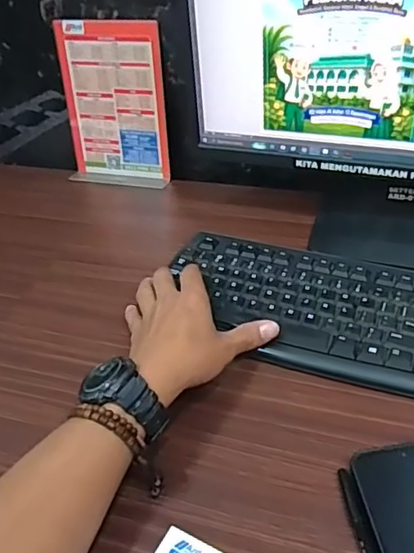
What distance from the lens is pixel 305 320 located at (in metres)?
0.490

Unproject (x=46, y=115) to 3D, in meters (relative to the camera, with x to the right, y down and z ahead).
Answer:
(-0.246, -0.247, 0.823)

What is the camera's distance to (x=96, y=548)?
366 mm

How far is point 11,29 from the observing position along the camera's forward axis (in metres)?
0.748

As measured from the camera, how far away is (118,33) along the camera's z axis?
0.699m

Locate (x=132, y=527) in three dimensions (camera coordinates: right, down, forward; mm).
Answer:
(-52, 174, 373)

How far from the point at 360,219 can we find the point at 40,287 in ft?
1.240

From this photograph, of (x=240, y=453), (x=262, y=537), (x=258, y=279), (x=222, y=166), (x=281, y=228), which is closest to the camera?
(x=262, y=537)

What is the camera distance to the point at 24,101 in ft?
2.673

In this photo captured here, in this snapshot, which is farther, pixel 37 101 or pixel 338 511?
pixel 37 101

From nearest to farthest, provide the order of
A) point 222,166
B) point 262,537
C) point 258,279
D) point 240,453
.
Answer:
point 262,537 → point 240,453 → point 258,279 → point 222,166

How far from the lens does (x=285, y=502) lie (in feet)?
1.238

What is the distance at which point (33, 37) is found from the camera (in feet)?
2.428

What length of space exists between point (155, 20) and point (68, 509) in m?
0.582

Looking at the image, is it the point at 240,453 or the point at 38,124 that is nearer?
the point at 240,453

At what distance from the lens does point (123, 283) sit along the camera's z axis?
0.655 meters

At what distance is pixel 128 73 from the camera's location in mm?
719

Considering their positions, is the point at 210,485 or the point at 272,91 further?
the point at 272,91

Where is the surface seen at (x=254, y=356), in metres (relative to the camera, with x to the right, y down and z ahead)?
(0.044, 0.073, 0.486)

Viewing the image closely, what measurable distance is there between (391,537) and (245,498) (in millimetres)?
100

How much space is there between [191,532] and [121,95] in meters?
0.579

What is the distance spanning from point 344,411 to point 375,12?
14.36 inches

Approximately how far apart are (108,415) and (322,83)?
0.393 metres
